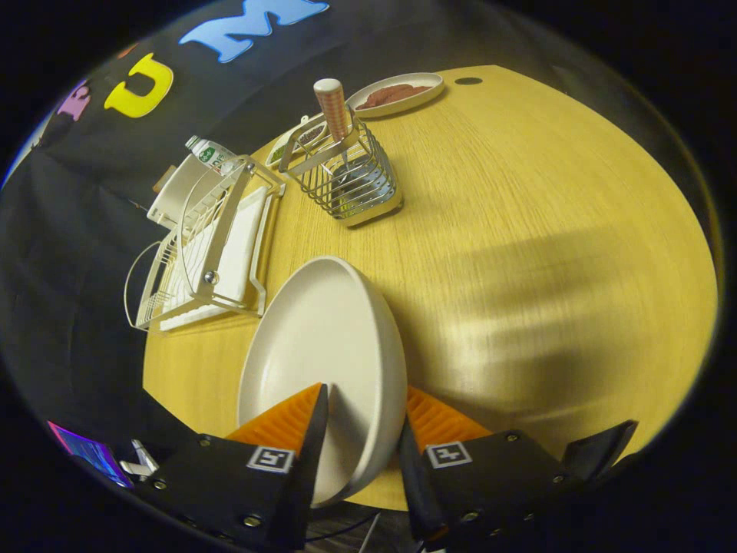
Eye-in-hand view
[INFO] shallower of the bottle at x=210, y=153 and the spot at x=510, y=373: spot at x=510, y=373
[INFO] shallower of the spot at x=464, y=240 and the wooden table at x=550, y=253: wooden table at x=550, y=253
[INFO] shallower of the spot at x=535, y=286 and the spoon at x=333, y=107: spoon at x=333, y=107
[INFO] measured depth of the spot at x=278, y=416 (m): 0.10
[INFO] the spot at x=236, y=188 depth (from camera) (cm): 28
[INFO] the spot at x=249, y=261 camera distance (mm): 290
